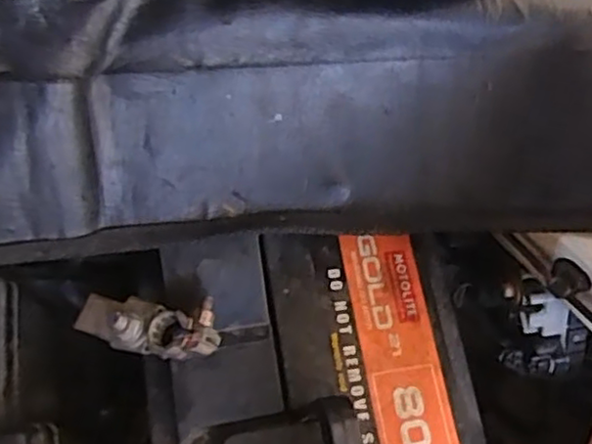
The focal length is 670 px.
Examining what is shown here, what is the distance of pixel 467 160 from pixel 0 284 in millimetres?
264

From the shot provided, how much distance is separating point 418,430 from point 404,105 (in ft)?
0.537

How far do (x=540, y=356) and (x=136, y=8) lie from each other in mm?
277

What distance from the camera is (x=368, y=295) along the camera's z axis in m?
0.356

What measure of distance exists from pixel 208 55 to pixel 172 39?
0.018 metres

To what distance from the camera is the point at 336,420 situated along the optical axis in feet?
0.918

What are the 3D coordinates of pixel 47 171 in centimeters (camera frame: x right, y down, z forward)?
(-11.5, -2.3, 31.1)

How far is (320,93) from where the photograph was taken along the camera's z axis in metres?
0.331

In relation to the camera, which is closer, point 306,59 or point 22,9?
point 22,9

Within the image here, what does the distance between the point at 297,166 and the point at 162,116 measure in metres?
0.071

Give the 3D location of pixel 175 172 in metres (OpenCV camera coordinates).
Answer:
(-0.060, -0.025, 0.334)

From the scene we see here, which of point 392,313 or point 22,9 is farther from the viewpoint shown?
point 392,313

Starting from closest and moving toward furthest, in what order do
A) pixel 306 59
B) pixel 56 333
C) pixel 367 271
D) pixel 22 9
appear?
pixel 22 9
pixel 306 59
pixel 367 271
pixel 56 333

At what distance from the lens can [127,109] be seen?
1.052 ft

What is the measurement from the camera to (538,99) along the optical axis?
0.331 metres

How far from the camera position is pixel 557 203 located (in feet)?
1.055

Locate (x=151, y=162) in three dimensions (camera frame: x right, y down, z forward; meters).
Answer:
(-0.072, -0.029, 0.330)

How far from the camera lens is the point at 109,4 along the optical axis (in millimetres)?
300

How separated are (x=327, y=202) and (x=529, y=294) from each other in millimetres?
121

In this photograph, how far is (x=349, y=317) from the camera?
351 millimetres

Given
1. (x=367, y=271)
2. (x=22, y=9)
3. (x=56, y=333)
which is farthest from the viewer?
(x=56, y=333)

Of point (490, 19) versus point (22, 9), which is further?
point (490, 19)

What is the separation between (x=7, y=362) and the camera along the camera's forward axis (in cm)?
36.6
